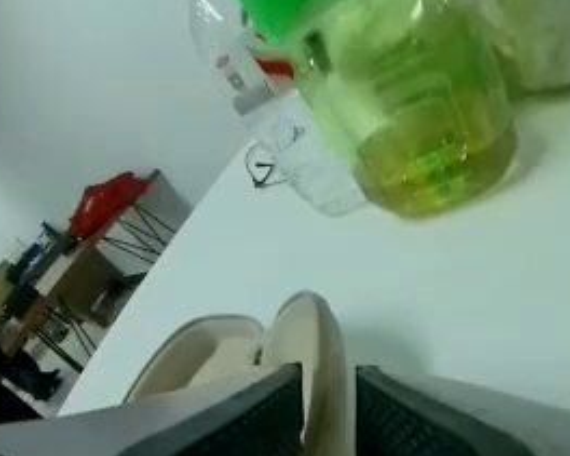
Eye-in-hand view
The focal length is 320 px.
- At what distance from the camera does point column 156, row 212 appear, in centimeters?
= 183.5
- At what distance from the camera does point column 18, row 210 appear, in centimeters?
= 270.7
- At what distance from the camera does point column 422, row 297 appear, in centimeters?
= 16.8
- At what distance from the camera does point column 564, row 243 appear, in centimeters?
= 12.9
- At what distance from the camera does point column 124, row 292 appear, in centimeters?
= 282.8
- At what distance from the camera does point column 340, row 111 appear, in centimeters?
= 17.6
